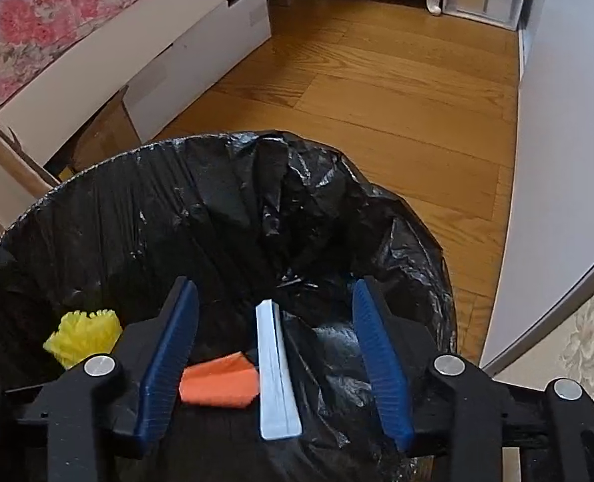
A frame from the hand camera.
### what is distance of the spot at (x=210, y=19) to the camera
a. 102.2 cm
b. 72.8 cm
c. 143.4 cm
a

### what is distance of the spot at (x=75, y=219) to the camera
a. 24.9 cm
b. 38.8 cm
a

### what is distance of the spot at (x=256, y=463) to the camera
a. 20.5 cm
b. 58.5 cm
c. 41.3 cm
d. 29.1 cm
a

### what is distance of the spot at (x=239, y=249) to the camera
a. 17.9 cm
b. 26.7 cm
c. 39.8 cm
b

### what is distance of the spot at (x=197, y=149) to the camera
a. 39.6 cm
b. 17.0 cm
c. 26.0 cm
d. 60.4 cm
c

